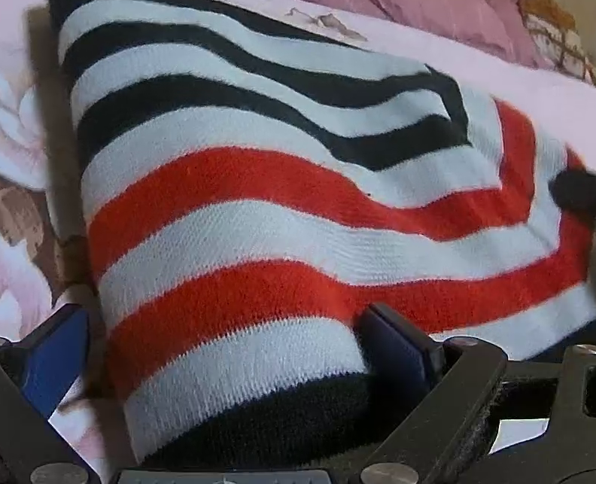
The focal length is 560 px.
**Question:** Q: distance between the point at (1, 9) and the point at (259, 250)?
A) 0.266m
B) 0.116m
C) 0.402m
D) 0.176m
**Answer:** D

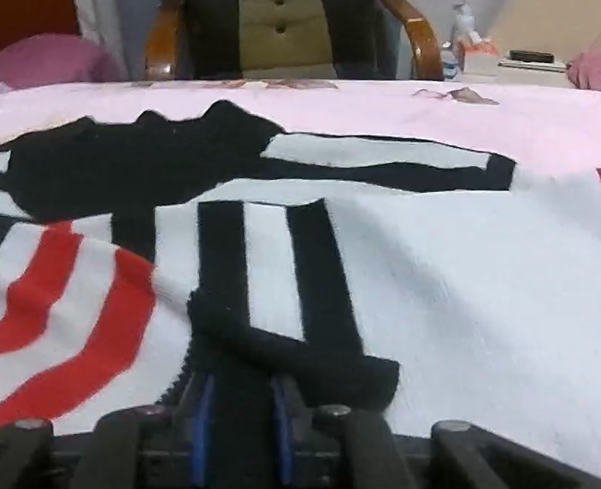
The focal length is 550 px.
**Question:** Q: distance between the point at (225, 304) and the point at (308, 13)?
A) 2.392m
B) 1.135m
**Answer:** B

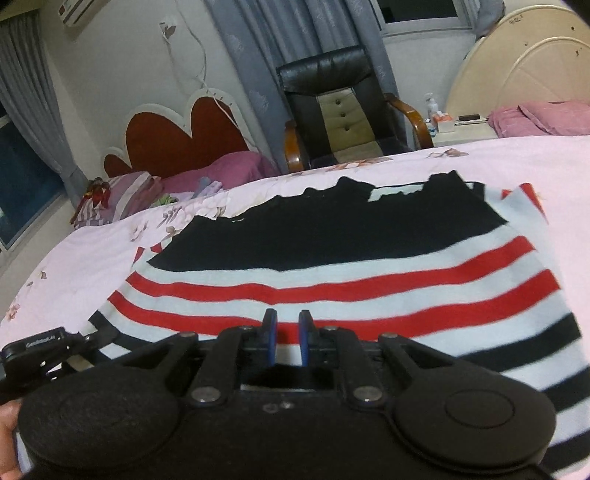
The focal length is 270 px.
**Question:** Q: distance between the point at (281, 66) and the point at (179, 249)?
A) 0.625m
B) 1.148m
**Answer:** B

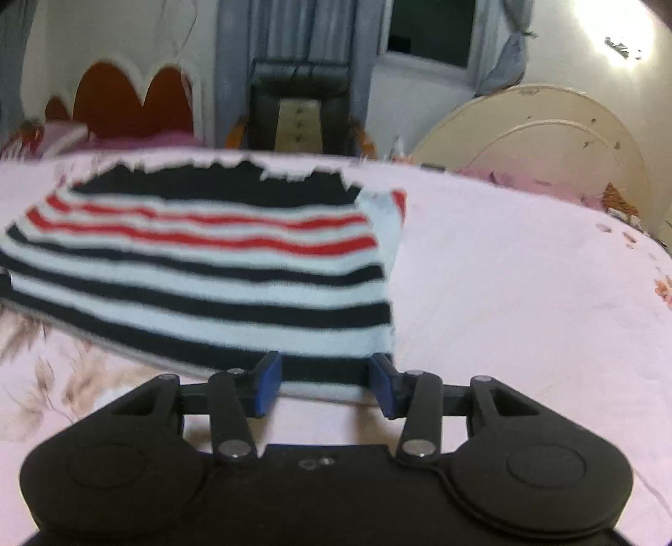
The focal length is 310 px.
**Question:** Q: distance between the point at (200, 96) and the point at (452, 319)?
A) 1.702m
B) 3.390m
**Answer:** A

